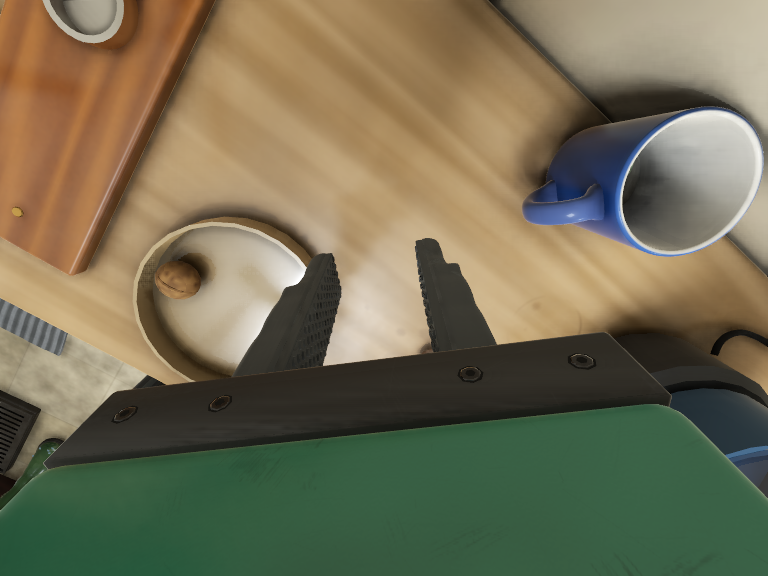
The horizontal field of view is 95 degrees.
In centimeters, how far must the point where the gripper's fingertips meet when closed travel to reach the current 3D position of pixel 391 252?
11.8

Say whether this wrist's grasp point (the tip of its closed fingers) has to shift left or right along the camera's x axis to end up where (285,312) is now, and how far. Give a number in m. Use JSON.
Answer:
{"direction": "left", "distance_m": 0.032}

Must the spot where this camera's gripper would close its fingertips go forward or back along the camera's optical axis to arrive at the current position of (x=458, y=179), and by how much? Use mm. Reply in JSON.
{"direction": "forward", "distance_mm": 97}

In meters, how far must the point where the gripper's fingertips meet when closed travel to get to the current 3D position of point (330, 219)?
0.12

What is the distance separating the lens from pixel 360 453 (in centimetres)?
5.5

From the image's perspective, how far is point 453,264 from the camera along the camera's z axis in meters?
0.14

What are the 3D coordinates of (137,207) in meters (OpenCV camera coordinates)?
(-0.199, -0.065, 0.284)

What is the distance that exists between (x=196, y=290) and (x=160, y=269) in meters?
0.03

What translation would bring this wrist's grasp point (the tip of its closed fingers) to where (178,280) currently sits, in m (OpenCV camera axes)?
(-0.156, 0.005, 0.088)

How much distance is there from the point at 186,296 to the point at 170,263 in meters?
0.03

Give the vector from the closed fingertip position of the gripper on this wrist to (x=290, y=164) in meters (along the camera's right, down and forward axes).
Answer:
(-0.069, -0.086, 0.090)

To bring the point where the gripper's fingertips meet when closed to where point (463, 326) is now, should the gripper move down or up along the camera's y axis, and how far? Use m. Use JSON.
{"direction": "down", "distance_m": 0.022}

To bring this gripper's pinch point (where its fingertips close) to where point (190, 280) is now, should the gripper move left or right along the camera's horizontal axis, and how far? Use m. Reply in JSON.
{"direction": "left", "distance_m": 0.150}

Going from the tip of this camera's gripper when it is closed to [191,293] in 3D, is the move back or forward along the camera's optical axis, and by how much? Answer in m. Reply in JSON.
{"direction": "forward", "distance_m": 0.098}

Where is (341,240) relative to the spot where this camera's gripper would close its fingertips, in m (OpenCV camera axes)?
(-0.032, -0.029, 0.112)

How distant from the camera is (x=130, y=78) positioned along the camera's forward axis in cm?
23.8

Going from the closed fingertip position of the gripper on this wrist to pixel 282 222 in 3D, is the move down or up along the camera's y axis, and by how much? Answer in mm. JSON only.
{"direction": "up", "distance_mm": 43}

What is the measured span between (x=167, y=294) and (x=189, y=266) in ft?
0.09

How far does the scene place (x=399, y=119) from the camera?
0.27 metres

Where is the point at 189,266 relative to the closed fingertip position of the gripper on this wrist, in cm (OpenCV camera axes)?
(-15.3, -0.7, 9.9)
